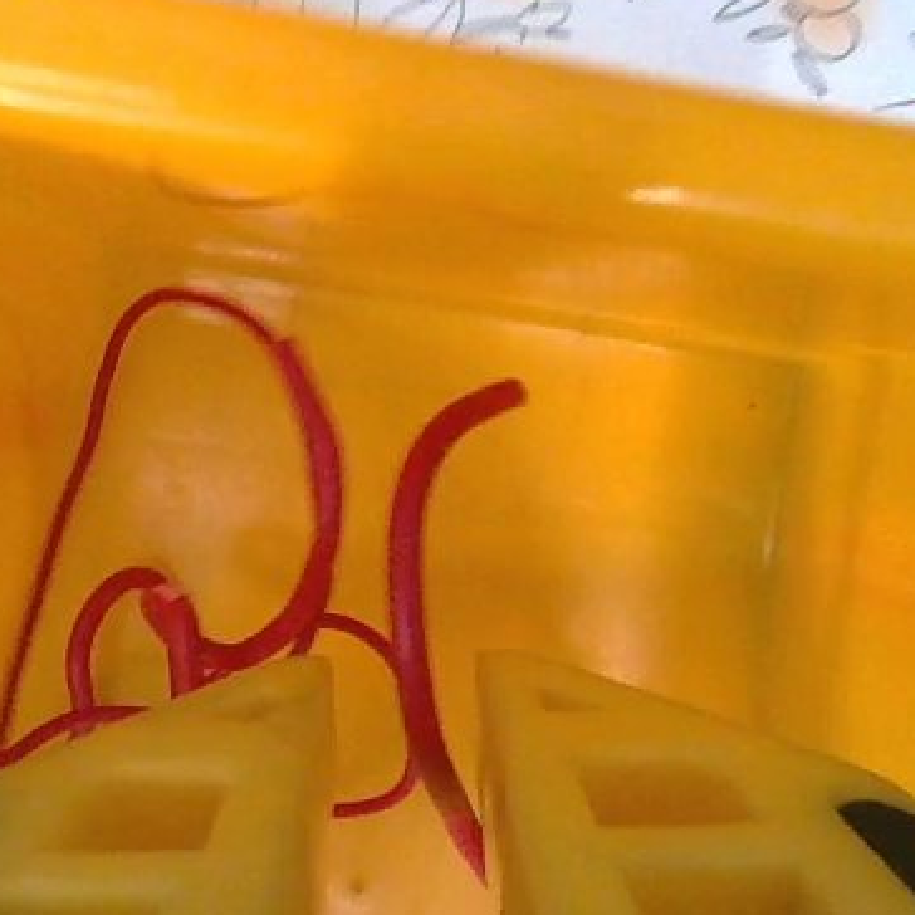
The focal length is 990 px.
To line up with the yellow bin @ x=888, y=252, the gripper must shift right.
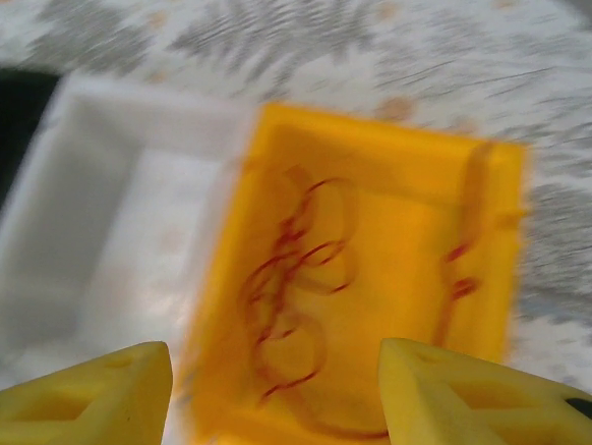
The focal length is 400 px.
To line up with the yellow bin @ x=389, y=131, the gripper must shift right.
